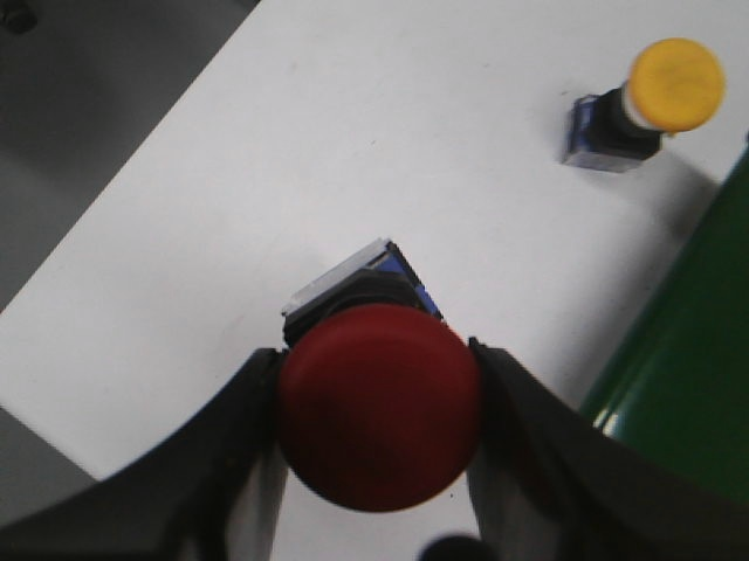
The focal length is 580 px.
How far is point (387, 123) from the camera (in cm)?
29.9
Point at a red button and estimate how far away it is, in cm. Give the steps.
Location: (380, 422)
Edge pixels: (378, 303), (378, 512)
Span in the image = 512 - 303 = 209 px
Real span ≈ 3.7 cm
Distance from the camera = focal length × real span / span in the image = 580 × 3.7 / 209 = 10.3 cm
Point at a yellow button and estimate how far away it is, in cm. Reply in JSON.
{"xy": [655, 101], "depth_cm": 22.7}
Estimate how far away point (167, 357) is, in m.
0.28
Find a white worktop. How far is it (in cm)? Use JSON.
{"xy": [293, 175], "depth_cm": 29.3}
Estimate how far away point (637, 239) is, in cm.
29.5
